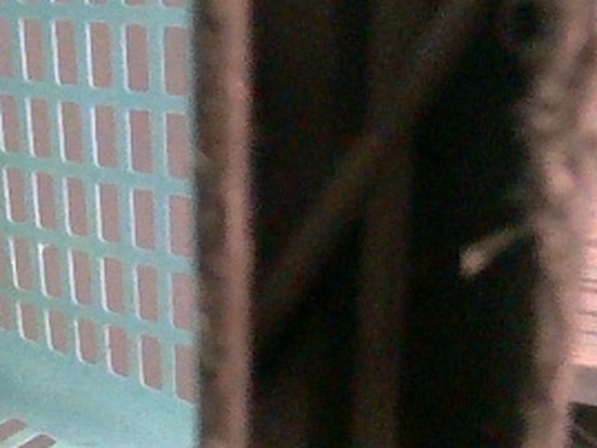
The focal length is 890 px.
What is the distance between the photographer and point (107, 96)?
28.0 cm

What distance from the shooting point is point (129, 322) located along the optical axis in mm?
303

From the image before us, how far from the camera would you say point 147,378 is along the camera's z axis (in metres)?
0.304

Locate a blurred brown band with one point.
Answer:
(416, 253)

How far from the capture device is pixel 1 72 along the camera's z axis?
301 mm

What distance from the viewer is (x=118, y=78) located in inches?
10.85

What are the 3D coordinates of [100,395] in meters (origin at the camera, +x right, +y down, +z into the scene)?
(-0.072, 0.062, 0.316)

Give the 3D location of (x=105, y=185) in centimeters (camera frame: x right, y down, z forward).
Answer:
(-6.4, -1.3, 29.1)

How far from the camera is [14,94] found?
0.302 metres

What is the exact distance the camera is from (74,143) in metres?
0.293

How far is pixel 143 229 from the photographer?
0.287m
